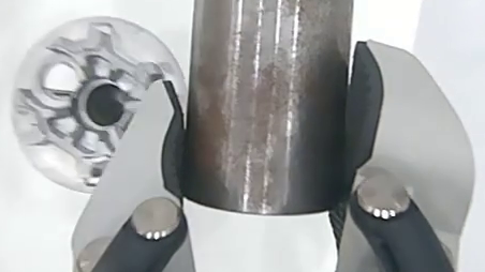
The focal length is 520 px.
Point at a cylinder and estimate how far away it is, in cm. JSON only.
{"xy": [273, 36], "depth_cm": 10.5}
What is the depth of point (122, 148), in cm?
10.6
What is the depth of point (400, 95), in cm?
10.2
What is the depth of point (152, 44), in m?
0.17
